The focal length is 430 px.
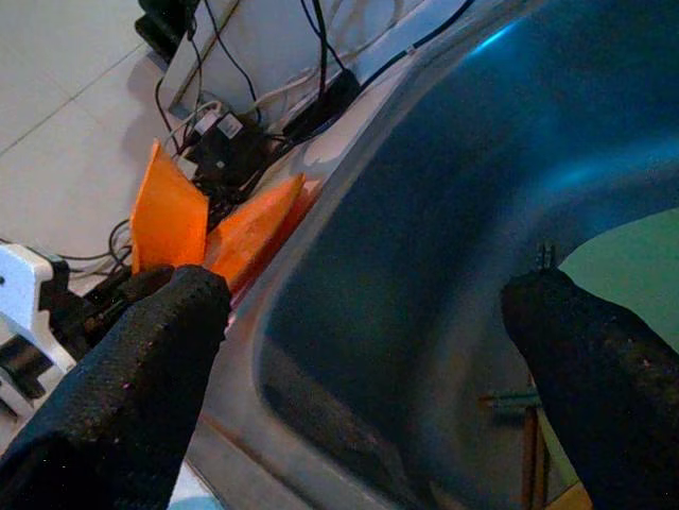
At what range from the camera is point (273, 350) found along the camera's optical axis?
0.267 meters

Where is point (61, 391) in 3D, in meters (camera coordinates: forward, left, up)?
(0.059, 0.039, -0.020)

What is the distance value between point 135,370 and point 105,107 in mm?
954

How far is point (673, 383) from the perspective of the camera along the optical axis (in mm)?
61

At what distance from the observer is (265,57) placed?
654 mm

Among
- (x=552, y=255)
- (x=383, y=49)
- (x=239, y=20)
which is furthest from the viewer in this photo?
(x=239, y=20)

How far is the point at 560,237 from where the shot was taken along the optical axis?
37.3 centimetres

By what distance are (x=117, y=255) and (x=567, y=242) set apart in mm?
785

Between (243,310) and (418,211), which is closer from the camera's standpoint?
(243,310)

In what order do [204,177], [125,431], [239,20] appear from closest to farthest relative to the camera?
[125,431], [239,20], [204,177]

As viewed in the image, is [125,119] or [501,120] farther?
[125,119]

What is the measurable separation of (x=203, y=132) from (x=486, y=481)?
0.695 meters

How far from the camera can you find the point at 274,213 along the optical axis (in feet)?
1.287

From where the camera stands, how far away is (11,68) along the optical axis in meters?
0.769

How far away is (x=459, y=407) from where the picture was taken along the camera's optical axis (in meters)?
0.326

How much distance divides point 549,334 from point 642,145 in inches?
13.51

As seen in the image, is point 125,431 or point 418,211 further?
point 418,211

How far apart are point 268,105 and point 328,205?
45.7 centimetres

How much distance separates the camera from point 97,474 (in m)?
0.054

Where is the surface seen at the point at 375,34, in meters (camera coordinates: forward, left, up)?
(0.534, -0.043, 0.274)

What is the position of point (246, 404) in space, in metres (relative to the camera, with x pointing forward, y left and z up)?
(0.218, 0.049, -0.080)

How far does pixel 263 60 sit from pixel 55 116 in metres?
0.449

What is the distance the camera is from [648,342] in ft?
0.219
